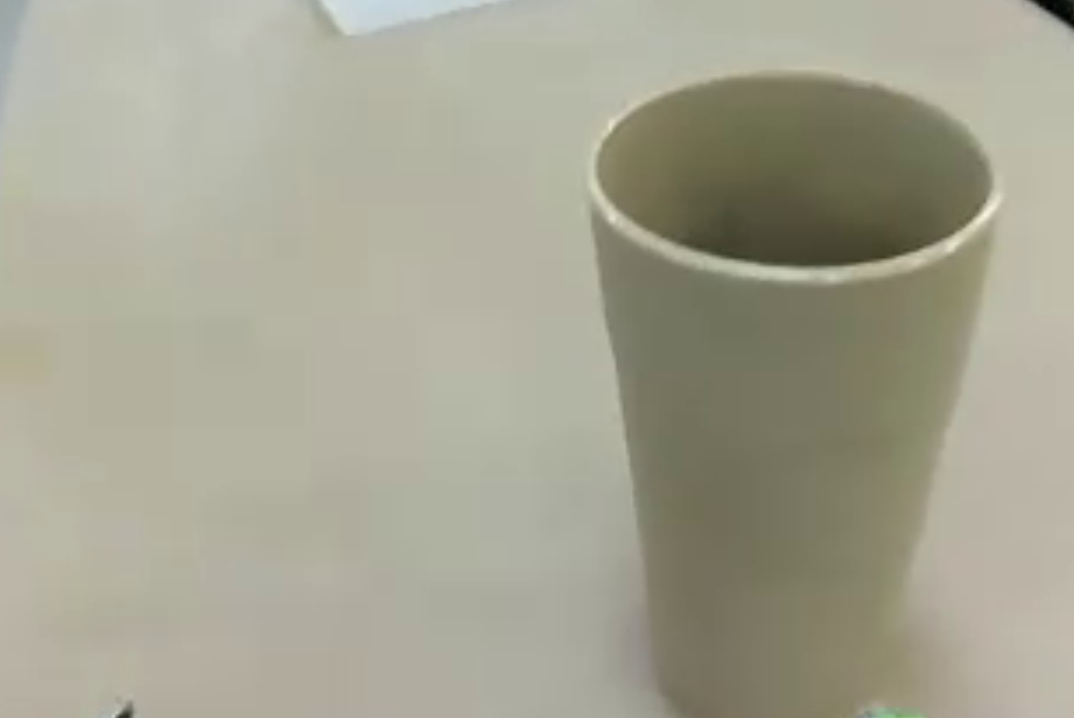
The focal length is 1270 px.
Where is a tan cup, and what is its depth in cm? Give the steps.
Position in the image: (795, 225)
Opposite edges: (624, 404), (953, 404)
Size in pixels = 953 - 624 = 329 px
Actual size ~ 7.0 cm
Depth = focal length * actual size / size in pixels = 1270 * 7.0 / 329 = 27.0 cm
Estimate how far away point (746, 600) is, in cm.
28.6
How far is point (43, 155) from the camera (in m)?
0.645
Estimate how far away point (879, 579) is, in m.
0.285
